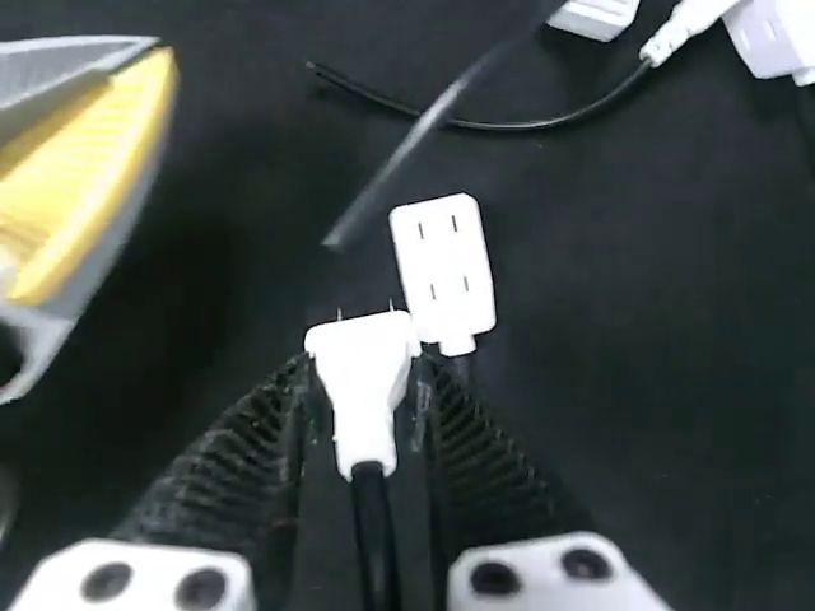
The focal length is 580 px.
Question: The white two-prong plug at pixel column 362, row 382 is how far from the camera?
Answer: about 12.5 centimetres

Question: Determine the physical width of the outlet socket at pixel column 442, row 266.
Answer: about 3.2 centimetres

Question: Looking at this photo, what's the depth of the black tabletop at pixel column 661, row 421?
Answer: about 23.4 centimetres

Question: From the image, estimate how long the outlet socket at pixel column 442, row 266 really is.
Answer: about 5.7 centimetres

